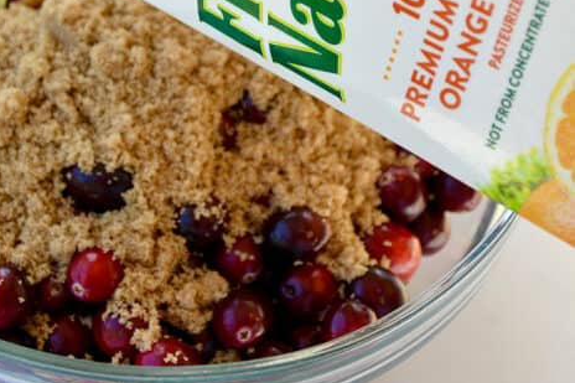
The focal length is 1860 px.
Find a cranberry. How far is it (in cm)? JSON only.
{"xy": [97, 187], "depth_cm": 50.8}
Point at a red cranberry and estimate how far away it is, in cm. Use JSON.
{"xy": [0, 299], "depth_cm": 49.5}
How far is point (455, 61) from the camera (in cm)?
43.8
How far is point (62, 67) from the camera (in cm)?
52.7
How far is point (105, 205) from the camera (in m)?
0.512
